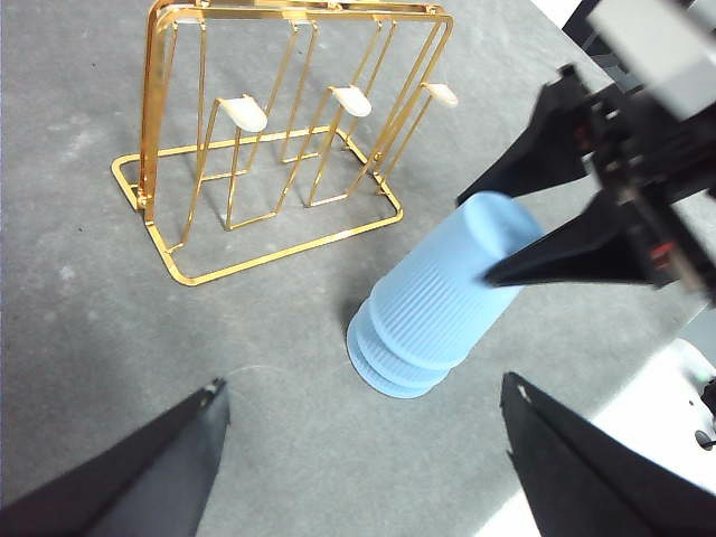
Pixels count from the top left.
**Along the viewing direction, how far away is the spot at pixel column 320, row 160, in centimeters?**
50cm

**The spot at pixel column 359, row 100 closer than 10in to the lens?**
nope

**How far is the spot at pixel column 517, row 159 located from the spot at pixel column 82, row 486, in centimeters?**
28cm

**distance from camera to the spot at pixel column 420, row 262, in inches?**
12in

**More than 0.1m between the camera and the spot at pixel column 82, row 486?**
nope

